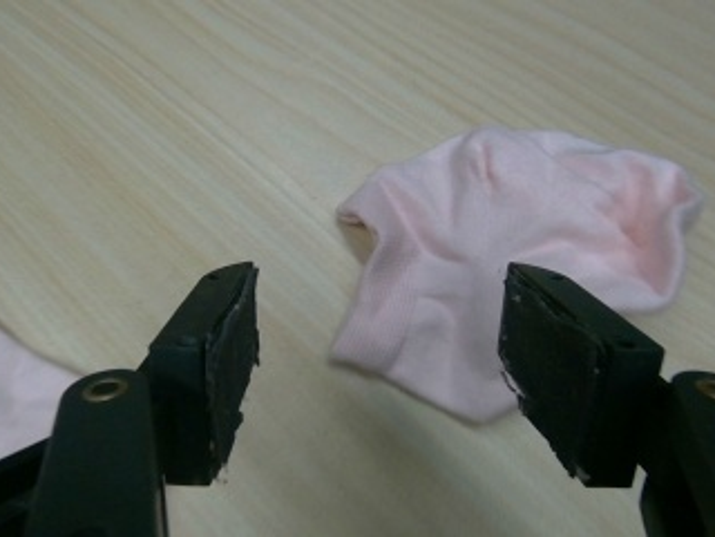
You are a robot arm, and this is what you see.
Estimate how far point 224,206 lies from the crumpled sock at 521,245 in the physical scene. Use a full sentence. The vector from the crumpled sock at 521,245 to point 224,206 has a length of 0.101 m.
checking depth order, point 561,432 or point 284,338 nearer the camera? Use a full sentence. Between point 561,432 and point 284,338, the one closer to the camera is point 561,432.
Tell me the distance from the viewpoint to the crumpled sock at 521,245. Use a full sentence. Relative to the camera, the crumpled sock at 521,245 sits at a depth of 0.164 m.
Say the depth of point 345,388. Use a full sentence. Point 345,388 has a depth from the camera of 0.144 m.
In this picture, how far from the camera is point 296,81? Use a full sentence. As far as I can tell, point 296,81 is 0.189 m from the camera.
Looking at this photo, what's the depth of point 387,90? Use a full sentence. The z-distance from the camera to point 387,90 is 0.188 m.
how far away is point 696,206 from the camera in this shot
Use a full sentence. The image puts point 696,206 at a depth of 0.164 m.
